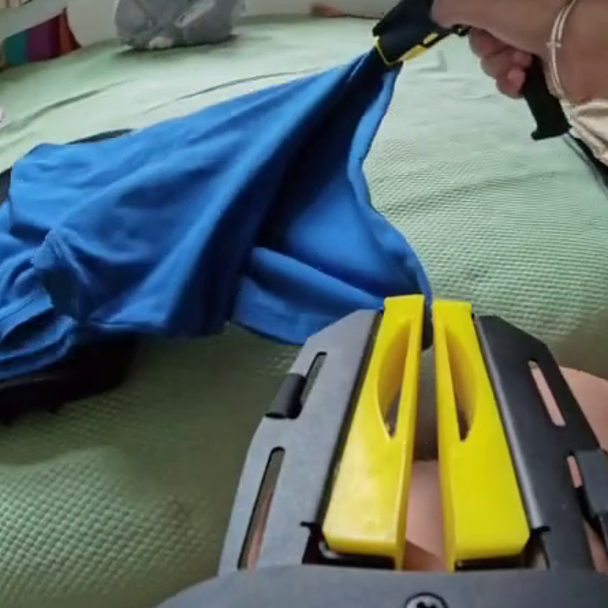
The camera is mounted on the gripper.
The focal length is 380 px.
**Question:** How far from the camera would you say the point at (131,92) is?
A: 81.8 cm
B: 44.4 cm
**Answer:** A

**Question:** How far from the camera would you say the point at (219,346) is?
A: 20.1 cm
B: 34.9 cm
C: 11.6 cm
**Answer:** B

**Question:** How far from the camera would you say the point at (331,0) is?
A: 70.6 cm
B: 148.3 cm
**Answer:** B

